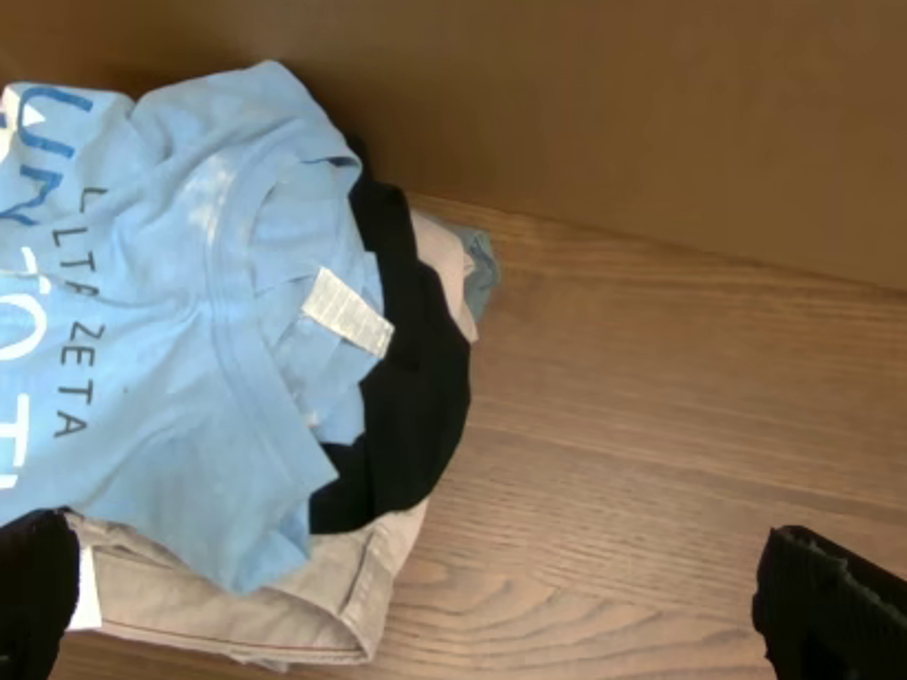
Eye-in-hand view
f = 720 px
The off-center distance of the T-shirt at pixel (133, 374) from the gripper centerline is 12.9 centimeters left.
The off-center distance of the beige garment at pixel (310, 619) from the gripper centerline is 5.8 centimeters left.
The off-center distance of the black garment at pixel (391, 464) from the gripper centerline is 1.5 centimeters left.
In the gripper's forward direction, the gap from the tips to the black garment at pixel (391, 464) measures 21.4 centimeters.
Along the gripper's pointing direction, the beige garment at pixel (310, 619) lies ahead of the fingertips by 18.9 centimeters.
In the gripper's camera frame, the direction toward the beige garment at pixel (310, 619) is down.
